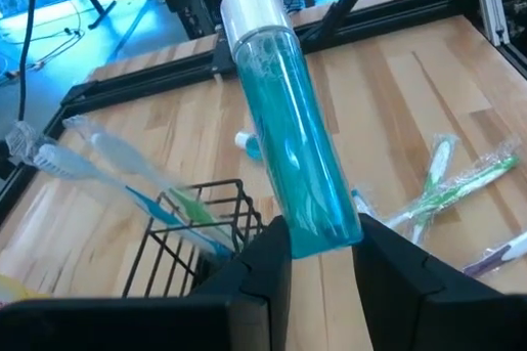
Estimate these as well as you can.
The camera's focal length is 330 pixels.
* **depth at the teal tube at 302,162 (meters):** 0.090
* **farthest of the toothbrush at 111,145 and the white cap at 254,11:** toothbrush
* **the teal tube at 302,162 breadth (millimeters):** 20
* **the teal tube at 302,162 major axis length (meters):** 0.067
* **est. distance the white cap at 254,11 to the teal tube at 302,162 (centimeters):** 5.0
